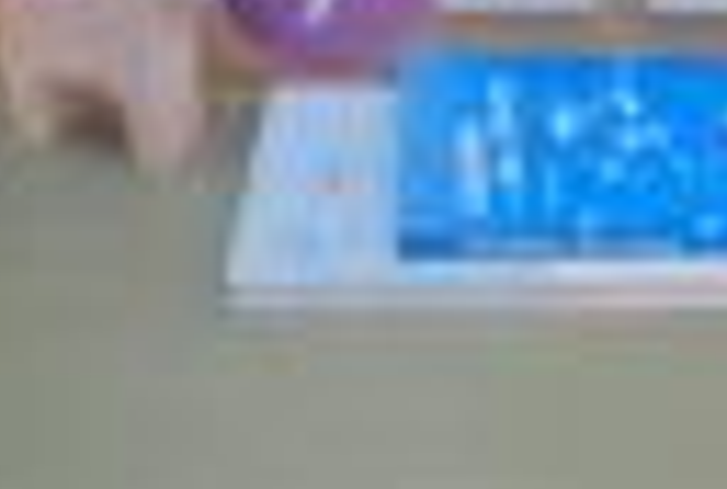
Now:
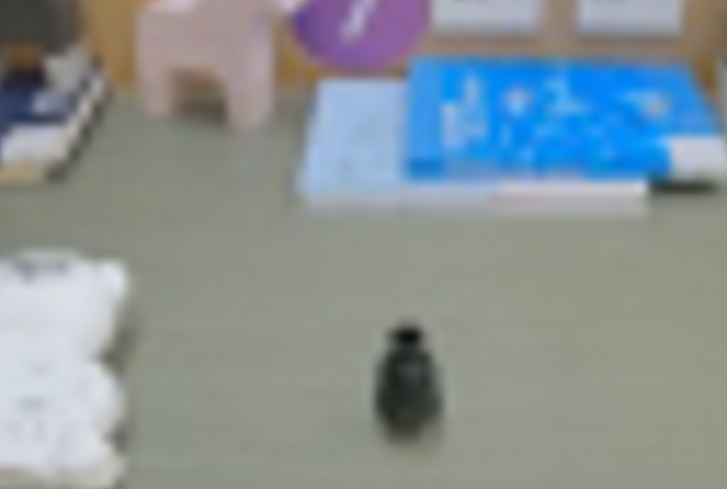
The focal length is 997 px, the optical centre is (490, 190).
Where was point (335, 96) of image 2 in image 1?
[289, 113]
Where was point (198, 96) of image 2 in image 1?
[91, 113]
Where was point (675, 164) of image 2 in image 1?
out of view
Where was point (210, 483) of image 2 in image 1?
out of view
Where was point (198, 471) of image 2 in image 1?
out of view
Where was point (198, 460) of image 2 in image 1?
out of view
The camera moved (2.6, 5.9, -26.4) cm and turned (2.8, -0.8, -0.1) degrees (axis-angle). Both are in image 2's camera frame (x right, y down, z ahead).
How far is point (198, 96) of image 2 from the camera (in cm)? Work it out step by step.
In image 1: (91, 113)
Lens distortion: too large to triangulate
Depth ~ 82.1 cm
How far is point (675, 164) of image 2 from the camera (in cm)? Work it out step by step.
In image 1: out of view, so can't triangulate
Depth ~ 71.2 cm
